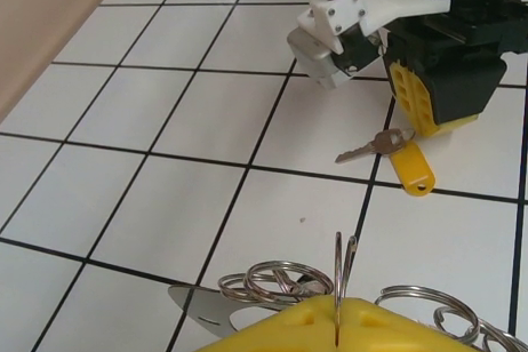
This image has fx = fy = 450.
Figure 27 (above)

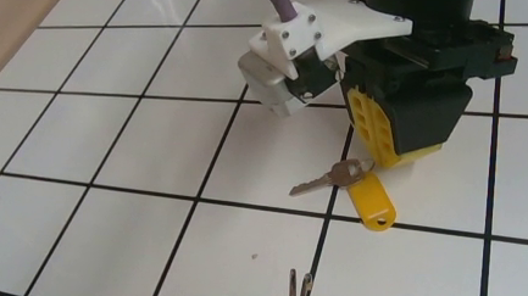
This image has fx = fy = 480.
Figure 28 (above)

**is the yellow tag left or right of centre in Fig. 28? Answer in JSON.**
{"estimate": "right"}

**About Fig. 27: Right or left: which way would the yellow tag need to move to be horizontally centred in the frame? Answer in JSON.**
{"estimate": "left"}

